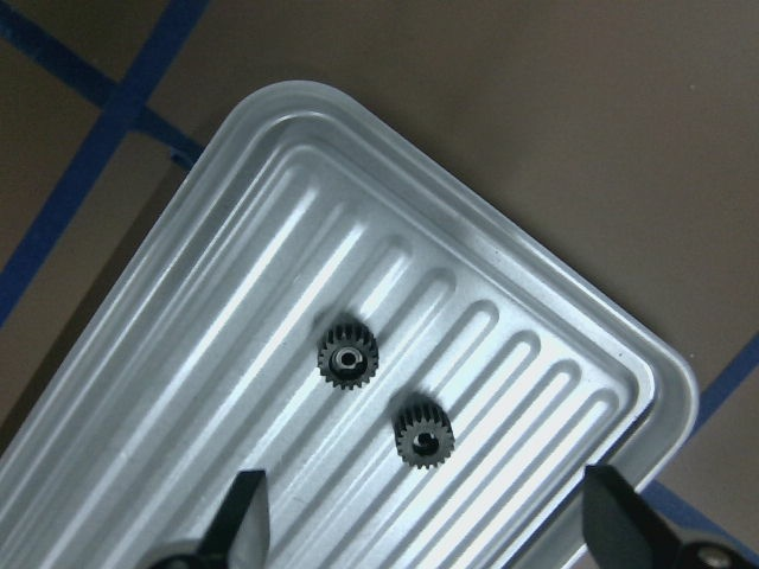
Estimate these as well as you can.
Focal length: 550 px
Tool tip moves 0.05 m along its heading. Still short of the tray at <391, 189> afterwards? (yes/no)
Answer:
No.
what sideways move puts the gripper in line with the tray at <391, 189>? (in m)
Answer:
Left by 0.009 m.
